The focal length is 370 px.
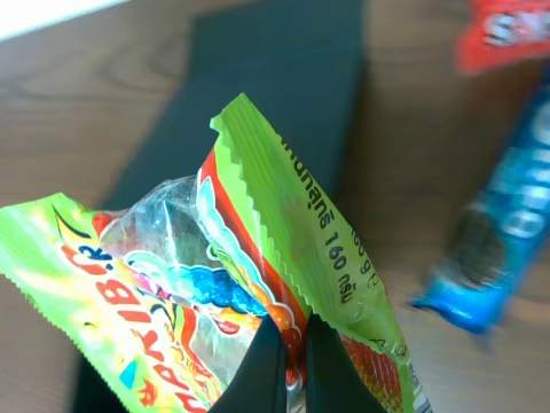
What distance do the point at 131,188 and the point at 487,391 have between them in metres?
0.301

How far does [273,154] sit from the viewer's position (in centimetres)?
8.9

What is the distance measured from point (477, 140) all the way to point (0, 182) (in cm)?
60.5

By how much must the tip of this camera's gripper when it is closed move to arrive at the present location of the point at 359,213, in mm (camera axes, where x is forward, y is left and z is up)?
(198, -63, 29)

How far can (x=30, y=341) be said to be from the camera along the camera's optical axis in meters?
0.447

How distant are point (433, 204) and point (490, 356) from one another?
0.107 meters

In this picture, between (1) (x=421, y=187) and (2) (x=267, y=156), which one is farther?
(1) (x=421, y=187)

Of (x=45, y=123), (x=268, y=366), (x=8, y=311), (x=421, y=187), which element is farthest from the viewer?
(x=45, y=123)

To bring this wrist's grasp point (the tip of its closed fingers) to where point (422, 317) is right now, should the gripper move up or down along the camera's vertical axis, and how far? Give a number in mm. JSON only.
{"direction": "down", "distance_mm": 44}

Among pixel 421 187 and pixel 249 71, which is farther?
pixel 249 71

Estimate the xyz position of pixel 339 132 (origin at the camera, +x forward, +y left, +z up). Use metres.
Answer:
(0.256, -0.045, 0.051)

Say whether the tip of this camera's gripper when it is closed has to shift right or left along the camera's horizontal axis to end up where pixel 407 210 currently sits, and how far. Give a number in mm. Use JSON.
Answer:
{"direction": "right", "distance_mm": 96}

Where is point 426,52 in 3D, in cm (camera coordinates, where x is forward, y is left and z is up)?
(29.2, -12.2, 12.4)

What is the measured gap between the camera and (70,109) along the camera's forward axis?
1.635ft

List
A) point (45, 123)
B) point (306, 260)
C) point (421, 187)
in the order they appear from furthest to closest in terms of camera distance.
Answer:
point (45, 123) → point (421, 187) → point (306, 260)

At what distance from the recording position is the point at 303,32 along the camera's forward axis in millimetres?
350

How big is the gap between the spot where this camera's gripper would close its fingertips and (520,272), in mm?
181

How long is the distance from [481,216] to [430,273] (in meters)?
0.060

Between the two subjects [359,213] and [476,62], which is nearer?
[476,62]

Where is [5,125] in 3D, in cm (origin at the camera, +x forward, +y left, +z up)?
(56.6, 40.2, 12.1)

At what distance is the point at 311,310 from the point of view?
86mm

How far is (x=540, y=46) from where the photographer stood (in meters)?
0.232

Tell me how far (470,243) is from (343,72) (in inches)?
6.58

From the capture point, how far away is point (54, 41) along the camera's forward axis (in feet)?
1.799

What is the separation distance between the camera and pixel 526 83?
10.00 inches

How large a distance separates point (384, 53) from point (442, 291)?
0.201 m

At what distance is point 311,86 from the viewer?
306 millimetres
